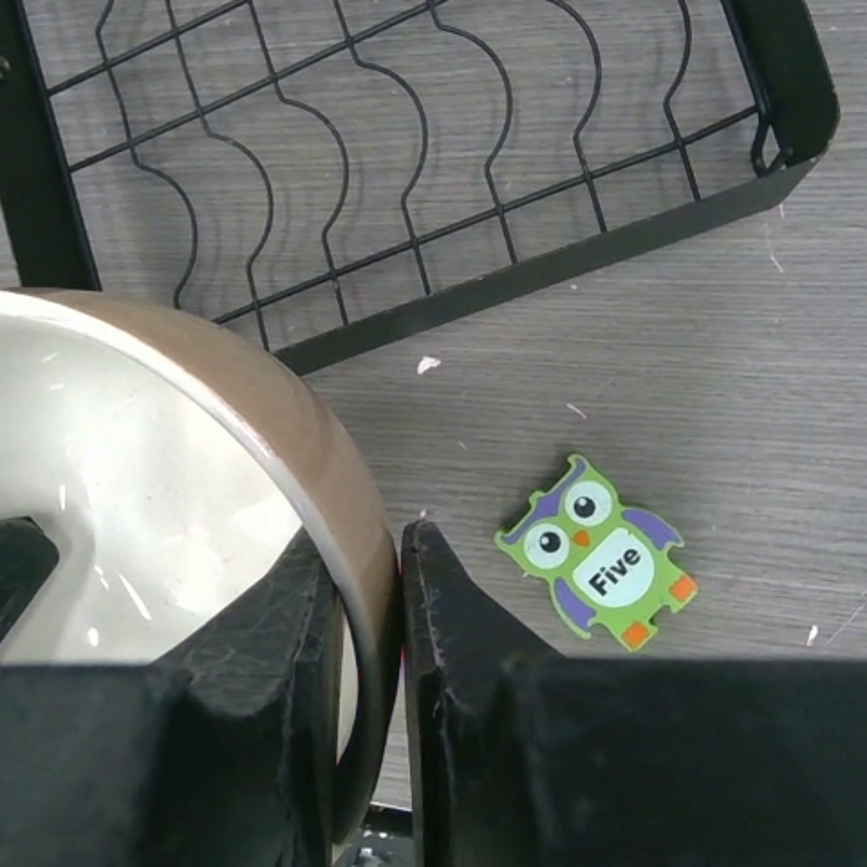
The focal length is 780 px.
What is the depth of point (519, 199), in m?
0.32
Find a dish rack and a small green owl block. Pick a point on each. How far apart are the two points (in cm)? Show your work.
Dish rack: at (338, 235), depth ~ 34.2 cm
Small green owl block: at (587, 542), depth ~ 30.0 cm
Offset in the image plane ~ 16.2 cm
Depth offset = 34.2 - 30.0 = 4.2 cm
Total distance = sqrt(offset in the image plane**2 + depth offset**2) = sqrt(16.2**2 + 4.2**2) = 16.7 cm
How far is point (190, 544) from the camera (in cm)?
16.8
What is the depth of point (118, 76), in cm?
36.1
